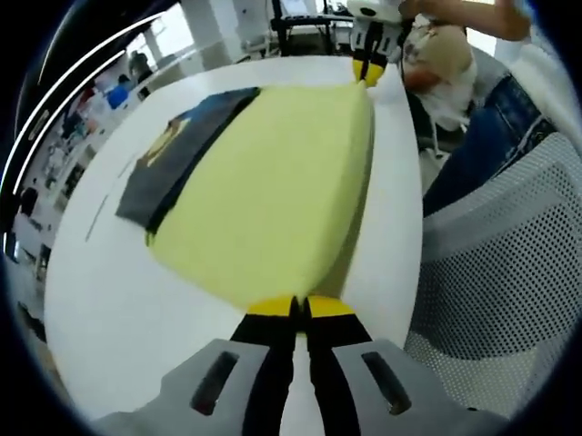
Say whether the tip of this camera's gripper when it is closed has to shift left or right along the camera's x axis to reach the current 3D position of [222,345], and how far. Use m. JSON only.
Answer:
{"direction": "left", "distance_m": 0.027}

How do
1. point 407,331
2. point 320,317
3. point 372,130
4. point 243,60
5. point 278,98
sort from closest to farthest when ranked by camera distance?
point 320,317
point 407,331
point 372,130
point 278,98
point 243,60

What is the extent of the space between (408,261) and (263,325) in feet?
0.442

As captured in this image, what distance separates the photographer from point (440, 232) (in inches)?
5.96

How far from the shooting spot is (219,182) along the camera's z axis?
0.217m

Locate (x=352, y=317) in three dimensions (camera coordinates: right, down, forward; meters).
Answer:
(0.026, 0.051, 0.083)

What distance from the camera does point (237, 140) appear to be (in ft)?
0.830

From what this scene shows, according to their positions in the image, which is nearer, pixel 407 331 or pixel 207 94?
pixel 407 331

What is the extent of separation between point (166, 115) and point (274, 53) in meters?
2.206

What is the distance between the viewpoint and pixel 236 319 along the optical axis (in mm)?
142

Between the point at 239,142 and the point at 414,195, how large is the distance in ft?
0.763

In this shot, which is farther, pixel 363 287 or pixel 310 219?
pixel 310 219

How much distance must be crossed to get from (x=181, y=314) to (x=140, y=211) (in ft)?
0.568

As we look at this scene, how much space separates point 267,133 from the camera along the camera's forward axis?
9.65 inches

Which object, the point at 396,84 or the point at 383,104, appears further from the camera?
the point at 396,84

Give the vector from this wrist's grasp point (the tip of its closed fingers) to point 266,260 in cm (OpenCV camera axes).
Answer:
(-2.4, -1.3, 3.0)

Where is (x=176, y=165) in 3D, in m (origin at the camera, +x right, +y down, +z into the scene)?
(-0.188, -0.075, 0.249)

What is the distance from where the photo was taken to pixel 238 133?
0.857 feet

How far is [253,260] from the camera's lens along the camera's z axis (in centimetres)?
15.8

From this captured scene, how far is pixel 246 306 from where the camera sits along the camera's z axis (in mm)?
142

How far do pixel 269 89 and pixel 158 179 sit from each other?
0.875 feet

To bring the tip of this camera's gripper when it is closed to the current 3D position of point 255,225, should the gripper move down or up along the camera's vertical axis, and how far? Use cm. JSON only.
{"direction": "up", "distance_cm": 4.0}

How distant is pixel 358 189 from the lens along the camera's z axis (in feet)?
0.602

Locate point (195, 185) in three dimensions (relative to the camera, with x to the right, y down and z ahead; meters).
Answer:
(-0.133, -0.037, 0.223)

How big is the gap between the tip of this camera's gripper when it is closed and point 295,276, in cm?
1.5

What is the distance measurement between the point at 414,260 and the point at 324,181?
11.4cm

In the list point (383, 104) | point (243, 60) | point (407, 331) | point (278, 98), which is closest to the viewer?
point (407, 331)
